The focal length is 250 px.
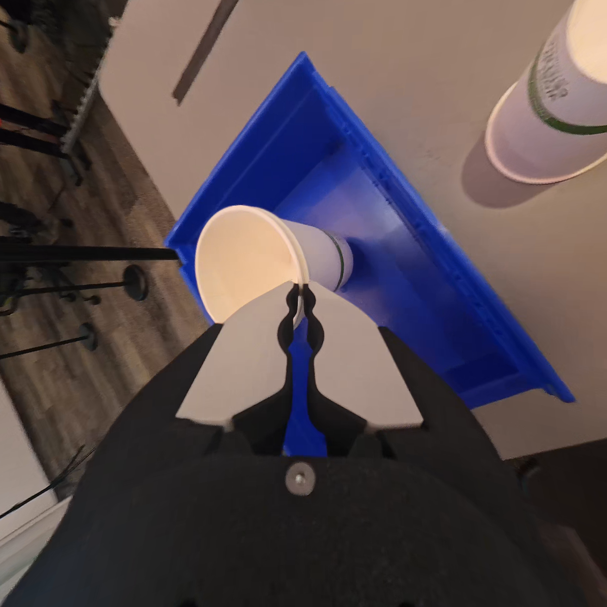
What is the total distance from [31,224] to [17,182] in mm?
1092

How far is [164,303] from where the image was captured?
163.8 centimetres

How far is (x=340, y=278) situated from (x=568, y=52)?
0.16m

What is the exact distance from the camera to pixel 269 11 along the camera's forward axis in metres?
0.28

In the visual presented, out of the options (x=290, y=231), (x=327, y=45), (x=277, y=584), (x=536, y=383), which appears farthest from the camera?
(x=327, y=45)

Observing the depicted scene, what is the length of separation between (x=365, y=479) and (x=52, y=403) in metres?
4.01

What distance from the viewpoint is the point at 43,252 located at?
2.464ft

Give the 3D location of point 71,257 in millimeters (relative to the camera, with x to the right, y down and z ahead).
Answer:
(-739, -147, 813)

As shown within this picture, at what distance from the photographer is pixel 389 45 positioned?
24.0 centimetres

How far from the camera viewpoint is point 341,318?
0.325 feet

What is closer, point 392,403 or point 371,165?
point 392,403

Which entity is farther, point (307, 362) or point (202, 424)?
point (307, 362)

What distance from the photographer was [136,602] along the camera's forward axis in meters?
0.04

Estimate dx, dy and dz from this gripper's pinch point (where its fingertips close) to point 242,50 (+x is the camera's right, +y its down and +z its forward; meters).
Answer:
(-0.073, -0.295, 0.163)

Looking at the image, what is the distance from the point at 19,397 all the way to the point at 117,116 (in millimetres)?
4490

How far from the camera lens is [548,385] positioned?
0.504 ft

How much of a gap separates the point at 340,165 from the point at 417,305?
0.17m

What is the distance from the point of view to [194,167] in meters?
0.37

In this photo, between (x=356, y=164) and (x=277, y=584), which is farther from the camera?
(x=356, y=164)

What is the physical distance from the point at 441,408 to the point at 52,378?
379.6 centimetres

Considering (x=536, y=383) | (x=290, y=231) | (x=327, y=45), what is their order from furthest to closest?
(x=327, y=45)
(x=536, y=383)
(x=290, y=231)

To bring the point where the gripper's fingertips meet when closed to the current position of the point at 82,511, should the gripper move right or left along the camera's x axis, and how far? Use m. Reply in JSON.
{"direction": "left", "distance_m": 0.040}

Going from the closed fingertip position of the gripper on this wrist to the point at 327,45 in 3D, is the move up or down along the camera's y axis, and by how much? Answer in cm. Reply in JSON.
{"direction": "up", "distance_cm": 25.8}

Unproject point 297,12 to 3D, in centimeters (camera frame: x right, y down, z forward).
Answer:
(-0.6, -31.1, 27.1)

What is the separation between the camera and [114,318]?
75.85 inches

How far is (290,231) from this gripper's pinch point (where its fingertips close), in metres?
0.03

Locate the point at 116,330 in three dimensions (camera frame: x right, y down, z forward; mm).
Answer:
(-1430, 209, 1944)
